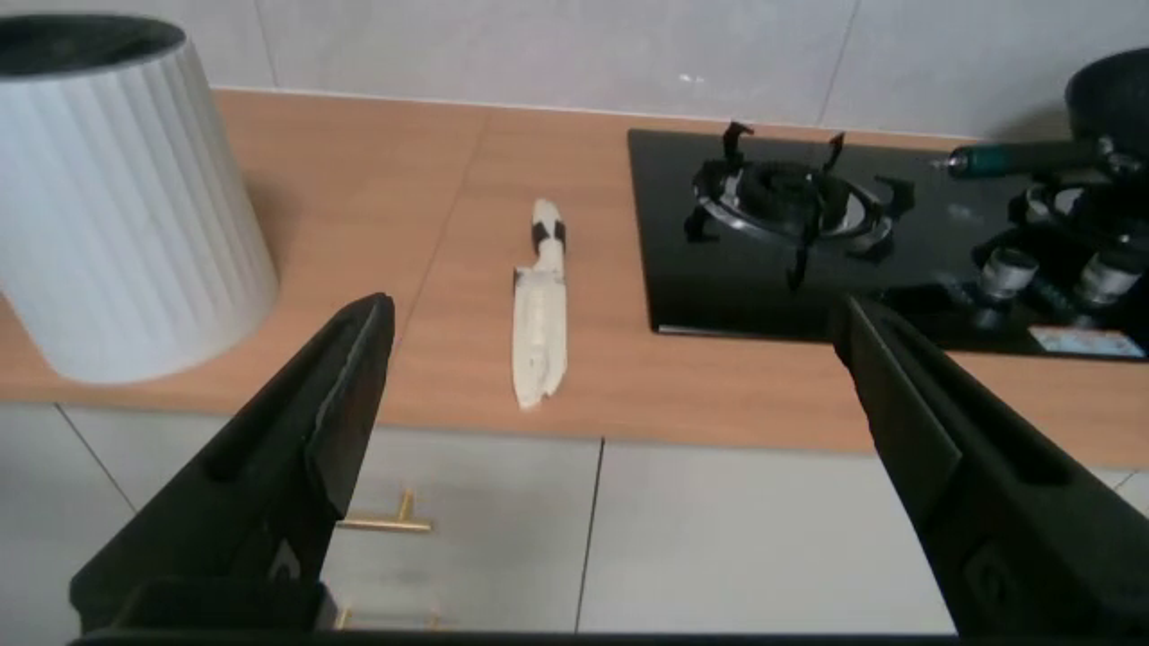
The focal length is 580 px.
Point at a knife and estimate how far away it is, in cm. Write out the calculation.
Position in the image: (544, 300)
Edge pixels: (514, 304), (566, 304)
Span in the image = 566 - 514 = 52 px
Real span ~ 4.2 cm
Distance = focal length * real span / span in the image = 580 * 4.2 / 52 = 46.8 cm
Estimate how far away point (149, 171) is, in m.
0.340
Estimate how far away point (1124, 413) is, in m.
0.444
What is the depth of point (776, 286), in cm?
53.8
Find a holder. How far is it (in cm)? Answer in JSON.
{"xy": [124, 205], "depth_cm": 33.4}
